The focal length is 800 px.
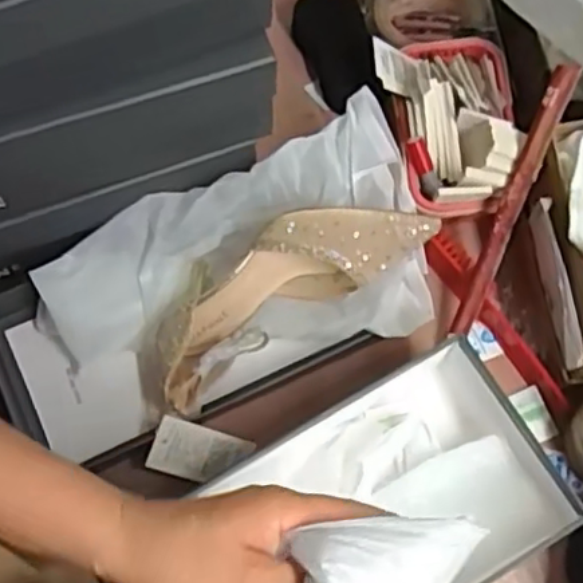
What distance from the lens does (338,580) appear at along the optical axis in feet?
1.201

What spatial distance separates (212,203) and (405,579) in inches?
14.07

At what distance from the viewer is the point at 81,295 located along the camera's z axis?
62.8cm

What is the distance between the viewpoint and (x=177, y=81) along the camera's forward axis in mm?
545

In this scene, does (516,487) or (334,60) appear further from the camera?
(334,60)

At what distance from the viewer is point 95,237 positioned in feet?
2.094

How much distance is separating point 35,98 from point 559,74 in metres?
0.379

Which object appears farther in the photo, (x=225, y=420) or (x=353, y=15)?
(x=353, y=15)

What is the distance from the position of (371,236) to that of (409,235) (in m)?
0.028

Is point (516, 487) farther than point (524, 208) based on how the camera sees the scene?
No

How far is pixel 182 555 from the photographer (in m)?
0.375

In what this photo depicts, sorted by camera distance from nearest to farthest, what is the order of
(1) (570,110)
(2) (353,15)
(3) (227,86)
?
1. (3) (227,86)
2. (1) (570,110)
3. (2) (353,15)

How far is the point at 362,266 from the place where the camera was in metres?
0.614

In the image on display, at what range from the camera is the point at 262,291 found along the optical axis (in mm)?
642

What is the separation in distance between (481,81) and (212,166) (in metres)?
0.242

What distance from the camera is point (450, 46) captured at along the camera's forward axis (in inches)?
28.58

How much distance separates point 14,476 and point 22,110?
25.3 cm

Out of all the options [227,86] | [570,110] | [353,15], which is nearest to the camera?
[227,86]

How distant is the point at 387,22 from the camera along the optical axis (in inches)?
30.23

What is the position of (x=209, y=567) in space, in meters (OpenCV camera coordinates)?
(-0.039, 0.132, 0.374)

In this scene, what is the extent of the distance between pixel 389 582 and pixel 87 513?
0.148 meters

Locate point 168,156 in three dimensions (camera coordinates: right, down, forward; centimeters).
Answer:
(-9.4, -10.2, 61.8)

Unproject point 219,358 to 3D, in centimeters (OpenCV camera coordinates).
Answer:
(-5.7, 5.3, 62.5)
